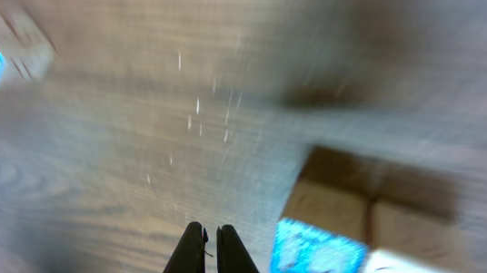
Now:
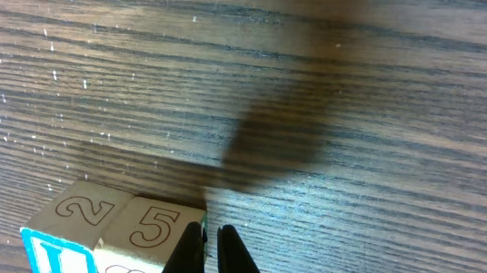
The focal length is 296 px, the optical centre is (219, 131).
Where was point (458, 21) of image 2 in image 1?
out of view
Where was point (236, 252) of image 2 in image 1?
on the gripper
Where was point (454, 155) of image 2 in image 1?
out of view
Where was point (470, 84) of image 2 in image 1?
out of view
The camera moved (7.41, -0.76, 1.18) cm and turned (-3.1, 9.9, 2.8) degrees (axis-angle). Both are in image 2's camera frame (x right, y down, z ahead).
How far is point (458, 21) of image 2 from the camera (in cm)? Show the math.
Same point in image 1: out of view, so can't triangulate
Depth by eye ≈ 7.1 cm
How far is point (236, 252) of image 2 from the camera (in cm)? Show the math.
Same point in image 1: it moves with the camera, so can't triangulate
Depth by eye ≈ 7.1 cm
